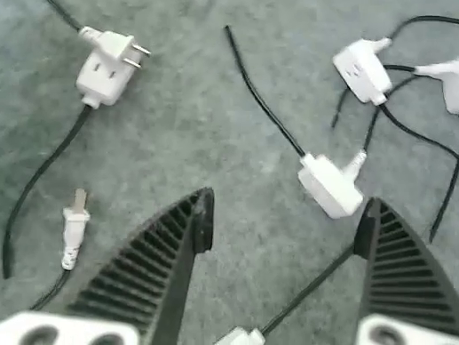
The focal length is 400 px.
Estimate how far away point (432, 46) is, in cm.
41.4
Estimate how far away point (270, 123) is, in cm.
34.3
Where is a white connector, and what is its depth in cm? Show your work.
Location: (75, 215)
Opposite edges: (74, 267), (77, 189)
Size in the image = sqrt((77 - 74)^2 + (267 - 189)^2) = 78 px
True size: about 5.3 cm
Distance from the camera = focal length * true size / size in the image = 400 * 5.3 / 78 = 27.2 cm
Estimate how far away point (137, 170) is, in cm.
30.2
